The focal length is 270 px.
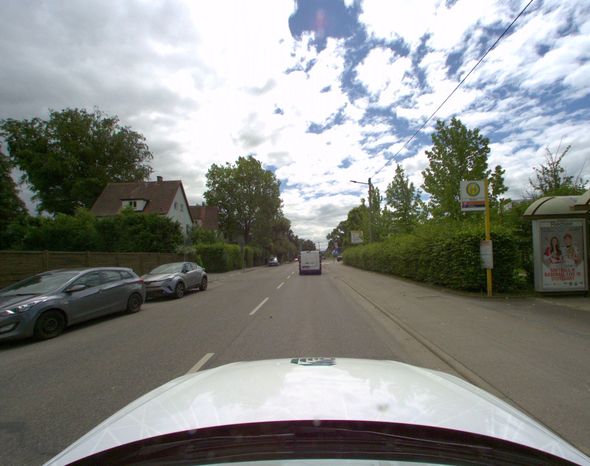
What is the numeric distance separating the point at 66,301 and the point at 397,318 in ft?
25.0

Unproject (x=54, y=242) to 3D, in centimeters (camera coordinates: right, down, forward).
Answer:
(-1748, 73, 2106)

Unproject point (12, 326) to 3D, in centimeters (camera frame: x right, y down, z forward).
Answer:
(-554, 183, 559)

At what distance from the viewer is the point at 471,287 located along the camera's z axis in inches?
368

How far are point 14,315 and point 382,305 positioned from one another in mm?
8158

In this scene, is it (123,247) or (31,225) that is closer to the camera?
(123,247)

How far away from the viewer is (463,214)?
12278mm

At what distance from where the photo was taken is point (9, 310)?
18.5 feet

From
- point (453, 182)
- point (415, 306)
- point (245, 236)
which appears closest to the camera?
point (415, 306)

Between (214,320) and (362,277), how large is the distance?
11.1 metres

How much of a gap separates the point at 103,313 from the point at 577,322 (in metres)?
10.8

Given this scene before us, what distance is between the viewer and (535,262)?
7.44 metres

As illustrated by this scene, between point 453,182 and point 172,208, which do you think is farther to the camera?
point 172,208

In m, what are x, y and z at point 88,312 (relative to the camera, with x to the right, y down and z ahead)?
(-5.11, 1.97, 7.00)

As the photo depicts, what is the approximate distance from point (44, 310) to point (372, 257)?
19.8 m

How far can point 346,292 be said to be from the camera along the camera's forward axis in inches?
431

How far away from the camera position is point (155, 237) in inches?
811

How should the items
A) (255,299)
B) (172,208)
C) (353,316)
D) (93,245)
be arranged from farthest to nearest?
(172,208) > (93,245) > (255,299) > (353,316)

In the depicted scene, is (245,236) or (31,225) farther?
(245,236)

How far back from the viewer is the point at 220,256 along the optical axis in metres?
30.1

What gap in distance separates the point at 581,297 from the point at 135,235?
23.2 meters

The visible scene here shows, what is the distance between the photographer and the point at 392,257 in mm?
16673

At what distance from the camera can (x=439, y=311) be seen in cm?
633
